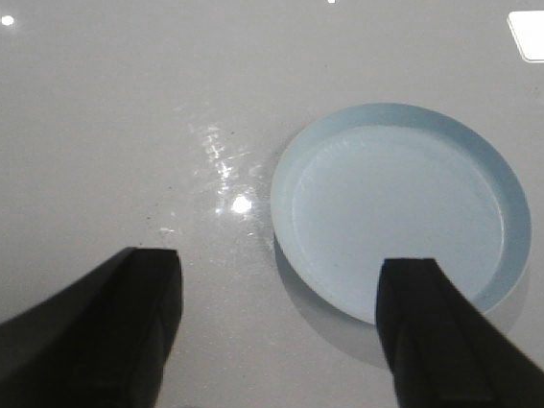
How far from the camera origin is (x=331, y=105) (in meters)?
0.41

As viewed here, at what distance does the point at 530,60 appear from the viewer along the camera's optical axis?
432mm

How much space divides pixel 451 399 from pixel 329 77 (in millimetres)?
386

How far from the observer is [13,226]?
359 mm

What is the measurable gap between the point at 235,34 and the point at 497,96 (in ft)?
0.83

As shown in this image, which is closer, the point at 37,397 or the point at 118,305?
the point at 37,397

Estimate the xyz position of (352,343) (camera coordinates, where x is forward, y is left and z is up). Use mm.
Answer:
(311, -52, -90)

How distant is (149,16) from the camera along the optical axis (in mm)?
473

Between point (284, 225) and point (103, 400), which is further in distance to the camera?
point (284, 225)

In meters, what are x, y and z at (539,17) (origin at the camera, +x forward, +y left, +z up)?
(0.461, -0.270, 0.188)

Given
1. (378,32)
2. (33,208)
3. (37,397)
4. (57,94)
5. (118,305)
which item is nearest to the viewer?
(37,397)

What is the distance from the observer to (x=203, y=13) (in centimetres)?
47.5

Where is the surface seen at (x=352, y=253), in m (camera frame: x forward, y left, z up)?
(0.340, -0.058, -0.036)

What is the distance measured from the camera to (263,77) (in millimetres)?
429

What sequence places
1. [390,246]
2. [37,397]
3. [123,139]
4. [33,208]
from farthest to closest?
1. [123,139]
2. [33,208]
3. [390,246]
4. [37,397]

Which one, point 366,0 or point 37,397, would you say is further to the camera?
point 366,0

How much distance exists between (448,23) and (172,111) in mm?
287

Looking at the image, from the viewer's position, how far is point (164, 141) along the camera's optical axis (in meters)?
0.40

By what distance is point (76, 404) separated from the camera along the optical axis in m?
0.07

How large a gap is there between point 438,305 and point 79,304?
0.07 meters

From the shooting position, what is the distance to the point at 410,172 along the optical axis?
14.75 inches

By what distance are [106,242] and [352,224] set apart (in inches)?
7.15

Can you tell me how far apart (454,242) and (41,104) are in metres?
0.36
